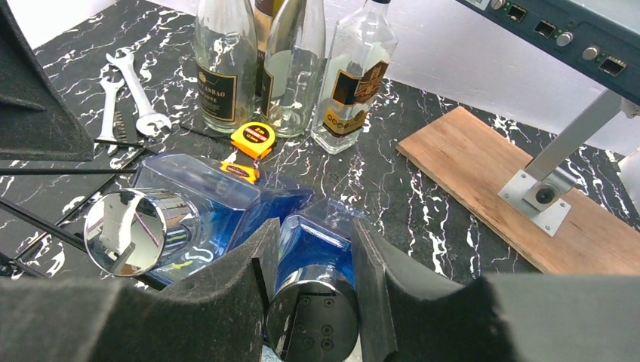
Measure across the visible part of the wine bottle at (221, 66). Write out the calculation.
Actual span ~ 7.6 cm
Endpoints: (197, 66), (256, 66)
Span in the image = 256 - 197 = 59 px
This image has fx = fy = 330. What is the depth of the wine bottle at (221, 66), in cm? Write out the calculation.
Depth = focal length * actual span / span in the image = 330 * 7.6 / 59 = 42.5 cm
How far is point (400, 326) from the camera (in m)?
0.064
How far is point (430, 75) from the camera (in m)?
0.693
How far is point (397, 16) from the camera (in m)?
0.626
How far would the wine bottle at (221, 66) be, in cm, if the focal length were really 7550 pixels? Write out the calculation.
Depth = focal length * actual span / span in the image = 7550 * 7.6 / 59 = 972.5 cm
